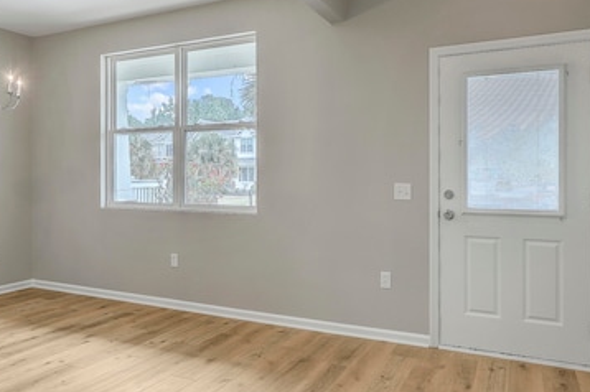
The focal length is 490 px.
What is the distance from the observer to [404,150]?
357 centimetres

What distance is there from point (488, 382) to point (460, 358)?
39 cm

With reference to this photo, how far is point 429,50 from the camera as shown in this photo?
346 centimetres

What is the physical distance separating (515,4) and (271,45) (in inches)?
71.7

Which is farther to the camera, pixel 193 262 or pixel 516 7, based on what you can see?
pixel 193 262

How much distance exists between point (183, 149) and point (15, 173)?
6.87 ft

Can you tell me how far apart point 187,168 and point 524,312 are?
9.75ft

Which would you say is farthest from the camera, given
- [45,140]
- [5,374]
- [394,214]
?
[45,140]

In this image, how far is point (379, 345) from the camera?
11.9 feet

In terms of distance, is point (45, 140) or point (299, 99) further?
point (45, 140)

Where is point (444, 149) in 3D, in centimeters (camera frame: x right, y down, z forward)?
(103, -34, 345)

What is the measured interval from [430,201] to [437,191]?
0.08 meters

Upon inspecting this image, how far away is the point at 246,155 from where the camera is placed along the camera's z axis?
13.8 ft

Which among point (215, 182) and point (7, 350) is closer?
point (7, 350)

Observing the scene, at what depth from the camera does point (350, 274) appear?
3808mm

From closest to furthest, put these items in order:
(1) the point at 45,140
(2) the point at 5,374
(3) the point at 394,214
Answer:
(2) the point at 5,374 → (3) the point at 394,214 → (1) the point at 45,140

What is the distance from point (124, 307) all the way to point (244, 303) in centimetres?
124

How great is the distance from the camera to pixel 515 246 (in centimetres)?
334

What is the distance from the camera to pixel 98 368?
3.15 meters

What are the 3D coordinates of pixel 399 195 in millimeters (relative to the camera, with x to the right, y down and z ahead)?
(754, -16, 3611)

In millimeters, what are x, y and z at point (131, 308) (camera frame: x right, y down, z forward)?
(-1547, 1047, 4533)

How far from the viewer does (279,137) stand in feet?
13.2

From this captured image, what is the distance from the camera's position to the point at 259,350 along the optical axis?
11.5 feet
